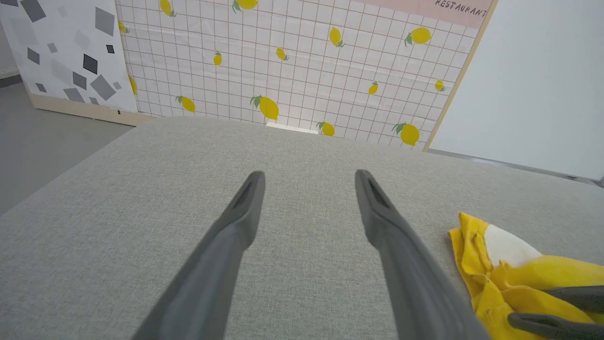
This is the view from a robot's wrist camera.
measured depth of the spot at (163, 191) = 26 centimetres
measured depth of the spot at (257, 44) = 81 centimetres
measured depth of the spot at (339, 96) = 89 centimetres
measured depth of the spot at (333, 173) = 33 centimetres
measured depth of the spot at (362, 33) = 77 centimetres
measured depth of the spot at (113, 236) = 21 centimetres
